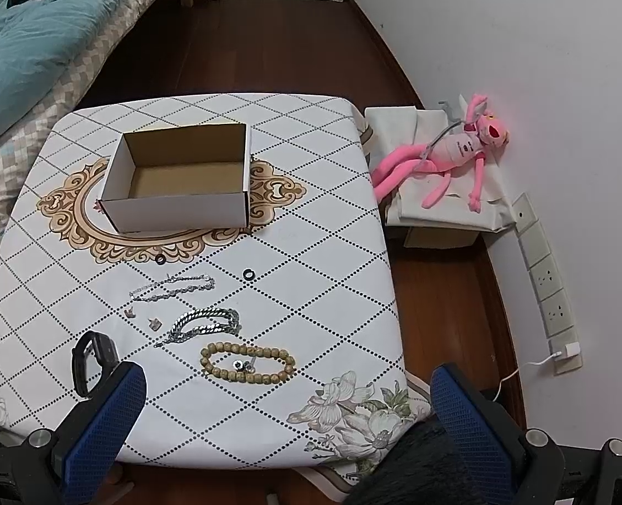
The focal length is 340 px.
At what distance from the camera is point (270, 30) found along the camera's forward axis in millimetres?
1555

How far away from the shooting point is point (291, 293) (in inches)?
15.09

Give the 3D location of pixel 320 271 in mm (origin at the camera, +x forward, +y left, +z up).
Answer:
(402, -11, -23)

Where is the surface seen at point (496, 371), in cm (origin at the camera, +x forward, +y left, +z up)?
(81.0, -52.5, -32.5)

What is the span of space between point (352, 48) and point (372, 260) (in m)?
1.567

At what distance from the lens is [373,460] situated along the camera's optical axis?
31.1 cm

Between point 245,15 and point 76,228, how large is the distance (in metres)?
1.875

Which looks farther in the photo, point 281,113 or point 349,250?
point 281,113

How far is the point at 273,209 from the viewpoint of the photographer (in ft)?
1.433

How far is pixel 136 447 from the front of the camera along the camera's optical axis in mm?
275

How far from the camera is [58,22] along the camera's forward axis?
1.564ft

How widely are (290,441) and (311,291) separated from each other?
6.66 inches

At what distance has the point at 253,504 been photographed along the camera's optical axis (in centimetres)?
59.2

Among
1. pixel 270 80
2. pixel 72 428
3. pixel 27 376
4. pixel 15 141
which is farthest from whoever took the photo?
pixel 270 80

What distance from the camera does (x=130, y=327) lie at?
0.337 meters

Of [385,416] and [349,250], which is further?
[349,250]

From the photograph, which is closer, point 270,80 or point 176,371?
point 176,371

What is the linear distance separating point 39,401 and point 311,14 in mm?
2242

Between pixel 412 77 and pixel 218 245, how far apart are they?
1.243 meters

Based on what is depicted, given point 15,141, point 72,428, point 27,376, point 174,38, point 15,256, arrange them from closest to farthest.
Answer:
point 72,428 → point 27,376 → point 15,256 → point 15,141 → point 174,38

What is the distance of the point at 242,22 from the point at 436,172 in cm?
148.7

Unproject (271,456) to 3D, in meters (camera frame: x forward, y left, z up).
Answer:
(0.294, 0.036, -0.204)

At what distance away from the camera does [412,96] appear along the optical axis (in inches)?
50.19
